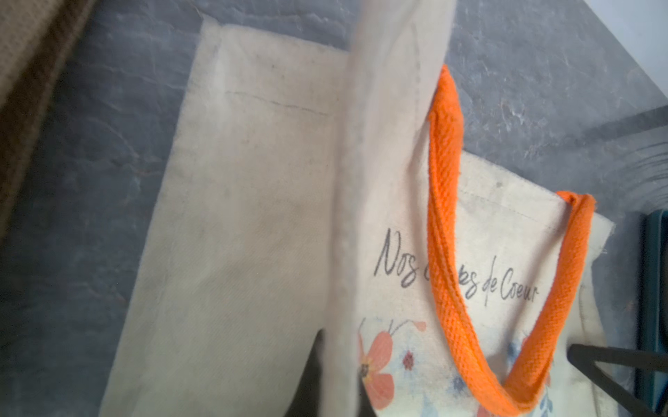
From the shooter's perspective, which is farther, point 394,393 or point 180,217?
point 394,393

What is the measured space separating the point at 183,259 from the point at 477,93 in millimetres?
252

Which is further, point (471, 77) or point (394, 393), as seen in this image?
point (471, 77)

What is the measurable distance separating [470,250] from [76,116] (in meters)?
0.213

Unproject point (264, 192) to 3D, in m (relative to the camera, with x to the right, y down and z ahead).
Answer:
(-0.034, -0.009, 0.117)

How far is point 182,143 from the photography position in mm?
111

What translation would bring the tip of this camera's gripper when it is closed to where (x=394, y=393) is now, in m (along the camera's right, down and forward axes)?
(0.035, 0.045, 0.035)

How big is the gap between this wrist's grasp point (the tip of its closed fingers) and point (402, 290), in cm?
5.7

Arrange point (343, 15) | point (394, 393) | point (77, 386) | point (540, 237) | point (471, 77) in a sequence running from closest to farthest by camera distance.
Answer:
point (77, 386)
point (394, 393)
point (343, 15)
point (540, 237)
point (471, 77)

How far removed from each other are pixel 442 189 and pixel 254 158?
101mm

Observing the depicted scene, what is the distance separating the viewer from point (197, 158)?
0.366ft

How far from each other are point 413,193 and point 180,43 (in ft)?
0.464

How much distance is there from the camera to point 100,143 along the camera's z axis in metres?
0.100

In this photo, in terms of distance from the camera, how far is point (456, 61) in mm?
200

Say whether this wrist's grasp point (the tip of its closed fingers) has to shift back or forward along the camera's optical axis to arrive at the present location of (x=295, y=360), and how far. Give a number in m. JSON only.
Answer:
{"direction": "forward", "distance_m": 0.022}

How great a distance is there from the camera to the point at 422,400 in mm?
135

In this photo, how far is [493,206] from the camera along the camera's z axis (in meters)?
0.161

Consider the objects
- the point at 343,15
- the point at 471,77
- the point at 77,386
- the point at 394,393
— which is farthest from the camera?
the point at 471,77

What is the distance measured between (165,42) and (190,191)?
0.226ft

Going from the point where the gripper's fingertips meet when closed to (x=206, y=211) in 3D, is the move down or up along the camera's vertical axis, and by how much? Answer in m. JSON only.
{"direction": "up", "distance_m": 0.050}

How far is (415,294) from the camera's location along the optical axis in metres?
0.137

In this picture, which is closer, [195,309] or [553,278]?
[195,309]

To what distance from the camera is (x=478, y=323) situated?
0.154 meters

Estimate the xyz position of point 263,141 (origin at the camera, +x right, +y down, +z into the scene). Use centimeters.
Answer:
(-3.5, -3.3, 11.9)

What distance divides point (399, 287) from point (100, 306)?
0.140 meters

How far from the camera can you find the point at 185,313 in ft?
0.339

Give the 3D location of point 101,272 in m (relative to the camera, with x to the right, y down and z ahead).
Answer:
(-0.096, 0.024, 0.097)
